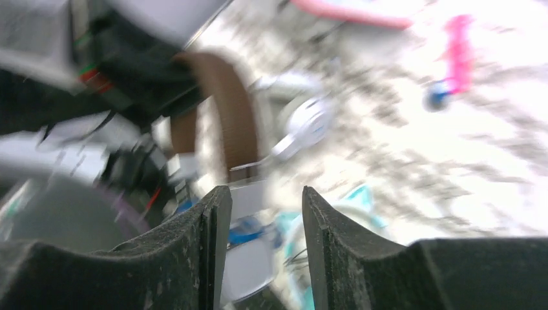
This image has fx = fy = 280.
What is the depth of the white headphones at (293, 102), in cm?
50.5
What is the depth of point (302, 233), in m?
0.515
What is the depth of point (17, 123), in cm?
20.5
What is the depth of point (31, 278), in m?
0.034
